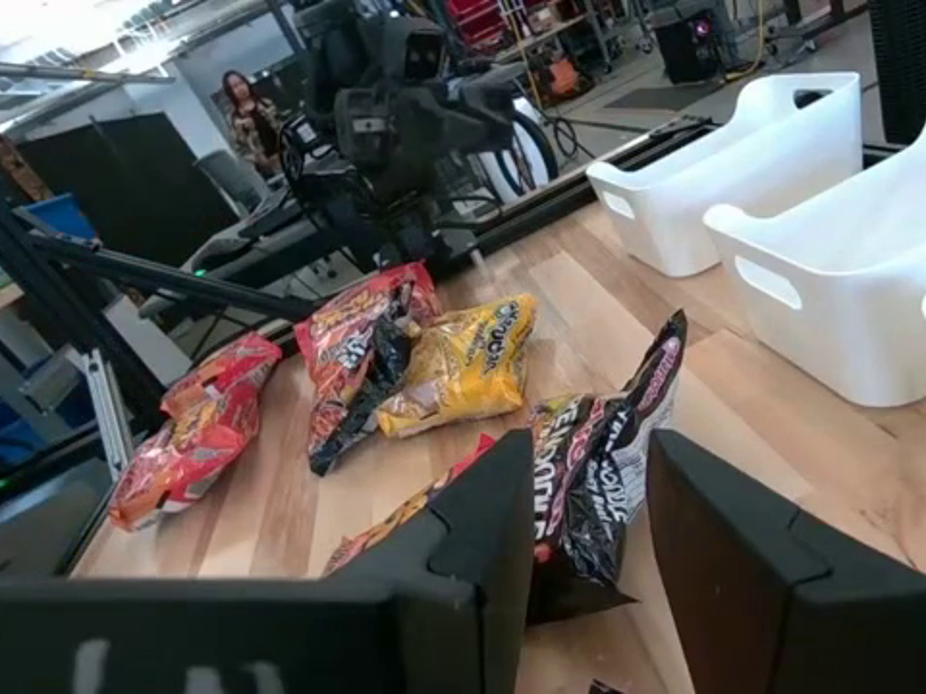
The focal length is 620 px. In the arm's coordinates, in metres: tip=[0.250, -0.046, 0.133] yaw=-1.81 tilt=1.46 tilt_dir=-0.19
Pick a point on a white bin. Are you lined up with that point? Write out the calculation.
White bin: pixel (782, 153)
Going straight down, the gripper lands: below the picture
Offset right in the picture ≈ 0.151 m
Offset up in the picture ≈ 0.391 m
Picture right, in the arm's axes = (cos(yaw), sin(yaw)) = (cos(-1.81), sin(-1.81)) = (-0.237, -0.972)
Picture up, in the arm's axes = (-sin(yaw), cos(yaw)) = (0.972, -0.237)
Move = offset right × picture right + offset up × picture up = 0.151 × (-0.237, -0.972) + 0.391 × (0.972, -0.237) = (0.344, -0.239) m
Goal = tip + move = (0.250, -0.046) + (0.344, -0.239) = (0.594, -0.285) m
Length of the move = √(0.344² + (-0.239)²) = 0.419 m
Lined up (within 0.02 m)? 0.419 ≥ 0.02, so no
